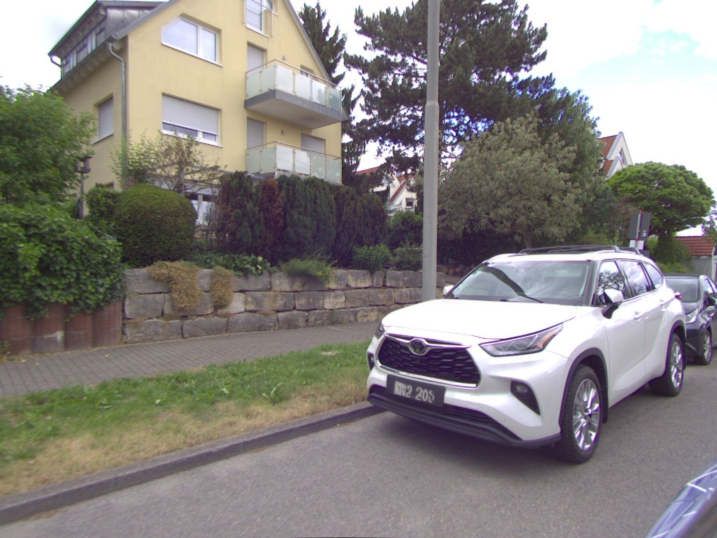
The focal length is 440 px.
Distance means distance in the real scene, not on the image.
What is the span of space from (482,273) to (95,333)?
6006mm

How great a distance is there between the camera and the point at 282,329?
9.14 meters

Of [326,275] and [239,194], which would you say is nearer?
[239,194]

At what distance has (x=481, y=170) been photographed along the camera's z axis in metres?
11.0

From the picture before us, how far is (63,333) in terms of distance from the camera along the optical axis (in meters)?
6.70

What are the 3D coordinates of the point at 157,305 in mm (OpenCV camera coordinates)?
(-3514, 608, 7650)

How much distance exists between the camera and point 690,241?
33718 mm

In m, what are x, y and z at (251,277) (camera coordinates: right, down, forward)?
(-2.20, 0.17, 9.00)

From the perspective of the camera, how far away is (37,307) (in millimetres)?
6406

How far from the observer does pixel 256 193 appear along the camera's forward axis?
364 inches

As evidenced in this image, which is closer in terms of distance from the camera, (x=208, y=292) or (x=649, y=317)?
(x=649, y=317)

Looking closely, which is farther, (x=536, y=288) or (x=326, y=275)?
(x=326, y=275)

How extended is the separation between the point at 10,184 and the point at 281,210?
16.3 ft

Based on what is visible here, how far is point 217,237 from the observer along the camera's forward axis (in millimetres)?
8971

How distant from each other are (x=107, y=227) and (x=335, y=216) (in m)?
4.82

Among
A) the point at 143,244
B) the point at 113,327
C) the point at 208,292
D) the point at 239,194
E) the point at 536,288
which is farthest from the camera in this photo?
the point at 239,194

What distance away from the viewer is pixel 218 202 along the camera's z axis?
9.20m

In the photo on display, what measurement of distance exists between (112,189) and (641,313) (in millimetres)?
8369

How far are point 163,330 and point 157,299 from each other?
0.53 meters

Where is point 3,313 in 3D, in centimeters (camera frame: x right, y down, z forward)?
(-506, 61, 618)

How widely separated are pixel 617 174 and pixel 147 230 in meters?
33.0

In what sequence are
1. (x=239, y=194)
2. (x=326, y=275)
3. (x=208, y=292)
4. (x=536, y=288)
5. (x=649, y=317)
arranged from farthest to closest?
(x=326, y=275) > (x=239, y=194) > (x=208, y=292) > (x=536, y=288) > (x=649, y=317)

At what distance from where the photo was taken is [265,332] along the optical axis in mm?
8774
